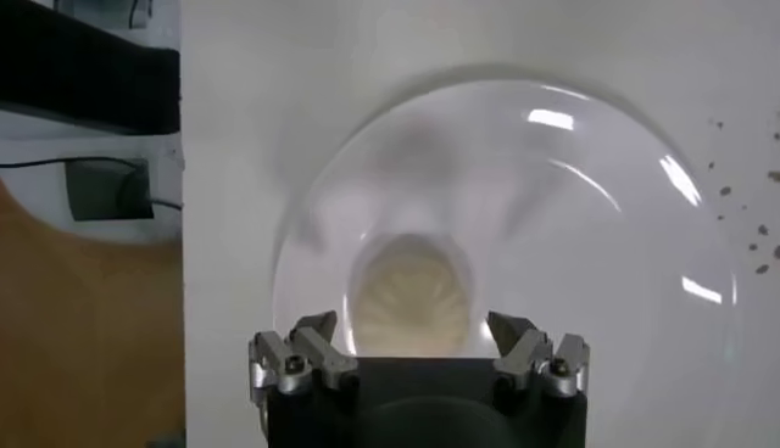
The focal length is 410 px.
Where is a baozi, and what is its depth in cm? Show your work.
Pixel: (412, 296)
Edges: (352, 303), (467, 303)
Span in the image = 467 − 352 = 115 px
True span ≈ 8.3 cm
Distance = focal length × true span ÷ span in the image = 410 × 8.3 ÷ 115 = 29.6 cm
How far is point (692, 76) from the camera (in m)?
0.30
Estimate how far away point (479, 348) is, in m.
0.29
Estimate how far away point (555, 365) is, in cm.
15.4
